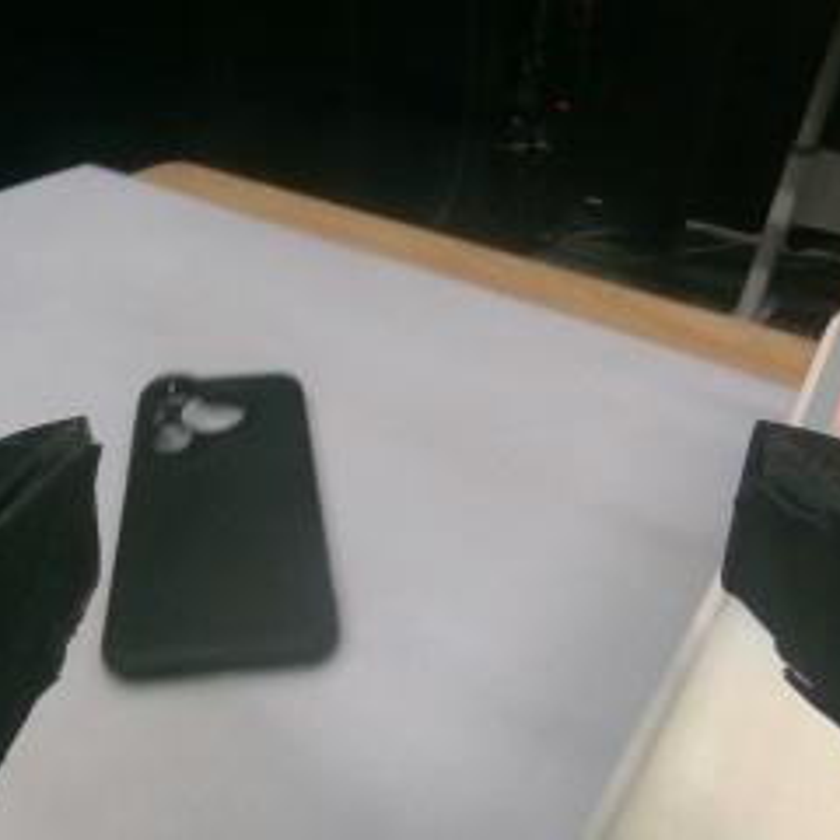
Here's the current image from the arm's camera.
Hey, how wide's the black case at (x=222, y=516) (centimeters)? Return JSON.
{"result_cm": 7.7}
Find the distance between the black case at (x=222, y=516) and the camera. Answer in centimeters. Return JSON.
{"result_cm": 29.2}
